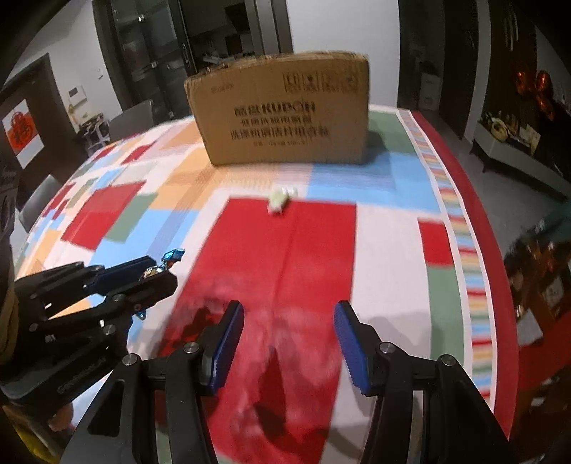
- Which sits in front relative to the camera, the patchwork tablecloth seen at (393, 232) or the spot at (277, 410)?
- the spot at (277, 410)
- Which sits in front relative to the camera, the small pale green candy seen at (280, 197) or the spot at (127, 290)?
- the spot at (127, 290)
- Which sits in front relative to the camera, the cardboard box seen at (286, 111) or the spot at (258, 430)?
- the spot at (258, 430)
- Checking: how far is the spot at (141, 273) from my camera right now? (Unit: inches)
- 5.4 inches
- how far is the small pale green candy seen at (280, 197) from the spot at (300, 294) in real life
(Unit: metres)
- 0.116 metres
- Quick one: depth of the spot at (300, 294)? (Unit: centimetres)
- 18.1 centimetres
